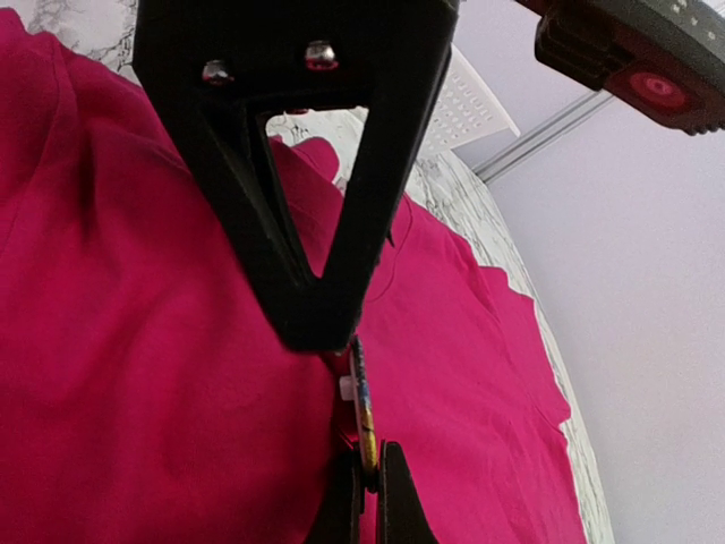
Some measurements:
- Which one is farther, camera-wise: the spot at (165,432) or the spot at (364,111)?
- the spot at (364,111)
- How far away from the viewer does the spot at (202,426) sit?
- approx. 95 millimetres
- camera to the spot at (27,329) distance pls
- approx. 71 millimetres
- Report the depth value at the spot at (317,466).
- approx. 111 millimetres
- Which is closer: the spot at (437,489), the spot at (581,363)?
- the spot at (437,489)
